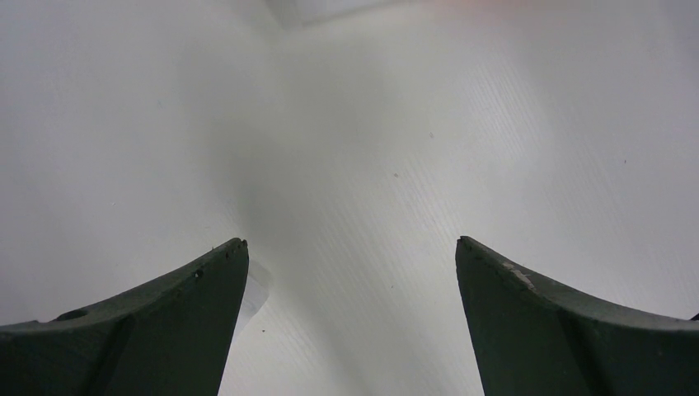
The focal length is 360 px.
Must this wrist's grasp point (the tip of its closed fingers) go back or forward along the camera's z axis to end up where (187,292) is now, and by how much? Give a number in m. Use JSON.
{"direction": "back", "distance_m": 0.054}

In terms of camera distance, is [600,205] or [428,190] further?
[600,205]

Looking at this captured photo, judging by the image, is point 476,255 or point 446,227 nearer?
point 476,255

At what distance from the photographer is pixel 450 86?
0.285 meters

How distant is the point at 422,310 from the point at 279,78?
214 millimetres

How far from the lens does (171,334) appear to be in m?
0.087

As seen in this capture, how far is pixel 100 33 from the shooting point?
0.241 metres

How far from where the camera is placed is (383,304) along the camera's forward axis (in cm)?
28.7

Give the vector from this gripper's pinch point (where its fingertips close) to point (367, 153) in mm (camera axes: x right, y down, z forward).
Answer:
(11, -54, 127)

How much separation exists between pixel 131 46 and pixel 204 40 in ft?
0.159

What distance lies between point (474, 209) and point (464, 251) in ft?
0.541

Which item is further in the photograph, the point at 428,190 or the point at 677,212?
the point at 677,212

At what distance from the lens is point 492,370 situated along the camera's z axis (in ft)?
0.362

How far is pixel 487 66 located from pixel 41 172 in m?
0.337

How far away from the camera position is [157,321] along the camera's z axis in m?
0.081

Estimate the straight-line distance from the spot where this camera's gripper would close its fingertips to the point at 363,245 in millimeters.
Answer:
133

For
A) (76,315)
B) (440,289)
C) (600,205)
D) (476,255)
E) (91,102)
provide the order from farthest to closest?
(600,205) > (440,289) > (91,102) > (476,255) > (76,315)

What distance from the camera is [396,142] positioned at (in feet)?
0.919

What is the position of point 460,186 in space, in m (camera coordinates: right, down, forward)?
(0.086, -0.011, 0.292)

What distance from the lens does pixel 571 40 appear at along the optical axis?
0.983 feet

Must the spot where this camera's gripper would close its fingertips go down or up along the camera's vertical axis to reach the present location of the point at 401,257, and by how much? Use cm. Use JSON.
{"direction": "down", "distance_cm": 2.9}

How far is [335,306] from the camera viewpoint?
0.919 feet

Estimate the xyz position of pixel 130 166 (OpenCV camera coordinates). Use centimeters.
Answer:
(-15.8, -2.3, 24.9)

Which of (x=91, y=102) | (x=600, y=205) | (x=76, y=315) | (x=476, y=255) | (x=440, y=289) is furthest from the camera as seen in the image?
(x=600, y=205)

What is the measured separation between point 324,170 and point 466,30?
160 mm

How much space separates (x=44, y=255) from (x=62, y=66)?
12.9 cm

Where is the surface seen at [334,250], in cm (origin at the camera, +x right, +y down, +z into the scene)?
(-1.6, 4.0, 27.7)
